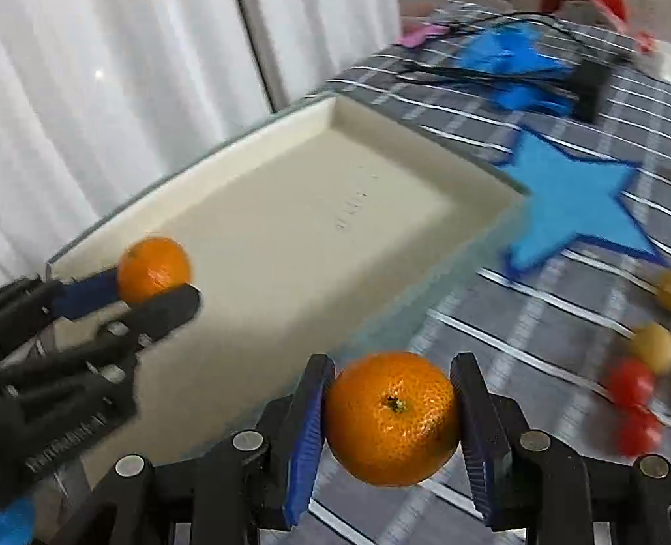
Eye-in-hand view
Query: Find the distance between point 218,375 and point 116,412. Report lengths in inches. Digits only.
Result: 3.9
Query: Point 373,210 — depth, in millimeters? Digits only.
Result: 265
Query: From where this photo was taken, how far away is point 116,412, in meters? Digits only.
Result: 0.113
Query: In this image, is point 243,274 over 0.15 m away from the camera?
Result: yes
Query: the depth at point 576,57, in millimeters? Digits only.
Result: 374
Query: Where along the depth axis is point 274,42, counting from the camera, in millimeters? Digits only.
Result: 674
